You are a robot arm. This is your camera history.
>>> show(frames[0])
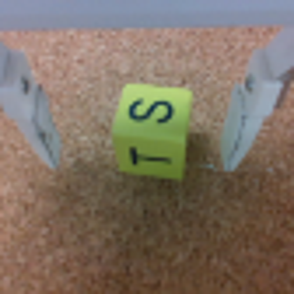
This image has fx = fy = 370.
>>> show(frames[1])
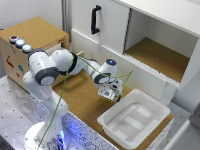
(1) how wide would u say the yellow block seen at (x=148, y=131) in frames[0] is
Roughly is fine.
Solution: 32 mm
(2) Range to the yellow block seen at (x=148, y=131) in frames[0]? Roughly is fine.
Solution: 159 mm
